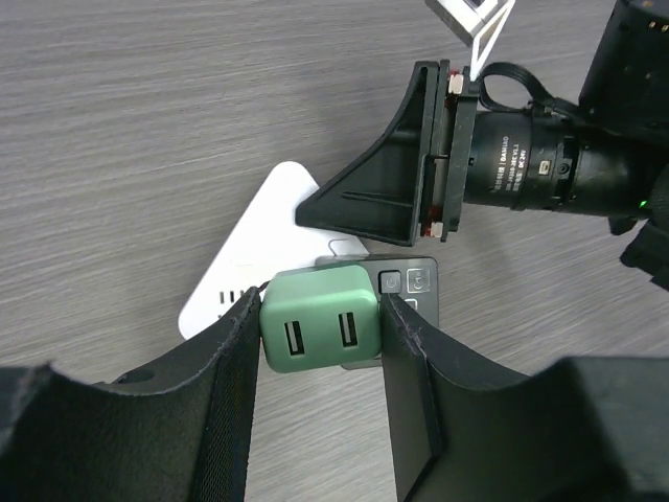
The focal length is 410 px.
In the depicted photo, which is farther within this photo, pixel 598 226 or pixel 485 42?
pixel 598 226

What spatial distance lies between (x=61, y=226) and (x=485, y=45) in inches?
11.39

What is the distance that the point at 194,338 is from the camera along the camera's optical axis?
0.100m

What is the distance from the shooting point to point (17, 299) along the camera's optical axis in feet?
0.848

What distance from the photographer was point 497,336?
339mm

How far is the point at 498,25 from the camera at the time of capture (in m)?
0.223

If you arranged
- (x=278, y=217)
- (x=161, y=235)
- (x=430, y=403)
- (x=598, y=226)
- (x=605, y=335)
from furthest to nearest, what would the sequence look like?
(x=598, y=226), (x=605, y=335), (x=161, y=235), (x=278, y=217), (x=430, y=403)

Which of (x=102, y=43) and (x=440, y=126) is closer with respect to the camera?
(x=440, y=126)

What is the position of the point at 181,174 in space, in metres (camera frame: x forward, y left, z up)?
(0.302, 0.114, 0.058)

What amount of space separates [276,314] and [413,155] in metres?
0.141

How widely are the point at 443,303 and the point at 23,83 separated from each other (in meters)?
0.352

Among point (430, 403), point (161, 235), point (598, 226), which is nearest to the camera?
point (430, 403)

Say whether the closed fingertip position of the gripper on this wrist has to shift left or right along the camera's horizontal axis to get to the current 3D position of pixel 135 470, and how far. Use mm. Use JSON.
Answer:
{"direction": "left", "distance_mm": 23}

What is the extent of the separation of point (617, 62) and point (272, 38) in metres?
0.263

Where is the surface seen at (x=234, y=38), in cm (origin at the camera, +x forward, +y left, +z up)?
(33.8, 8.4, 17.8)

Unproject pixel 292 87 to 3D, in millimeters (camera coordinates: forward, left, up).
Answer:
(341, 36, 138)

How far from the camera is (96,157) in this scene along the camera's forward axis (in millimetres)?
289

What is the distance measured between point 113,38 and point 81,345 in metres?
0.230

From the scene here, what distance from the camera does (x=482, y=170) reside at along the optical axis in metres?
0.228

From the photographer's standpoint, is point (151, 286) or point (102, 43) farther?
point (102, 43)

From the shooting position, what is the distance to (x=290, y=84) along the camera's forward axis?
34.2 cm

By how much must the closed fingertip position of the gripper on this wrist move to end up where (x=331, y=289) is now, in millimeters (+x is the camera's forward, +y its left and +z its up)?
(-10, -2, 6)

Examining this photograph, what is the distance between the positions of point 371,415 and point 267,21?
332 mm

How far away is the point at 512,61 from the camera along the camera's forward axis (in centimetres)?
41.2

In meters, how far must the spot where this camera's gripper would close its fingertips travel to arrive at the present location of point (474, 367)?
0.075

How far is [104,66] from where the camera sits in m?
0.305

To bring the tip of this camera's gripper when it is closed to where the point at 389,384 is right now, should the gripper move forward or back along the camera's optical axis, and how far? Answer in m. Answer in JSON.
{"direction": "back", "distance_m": 0.021}
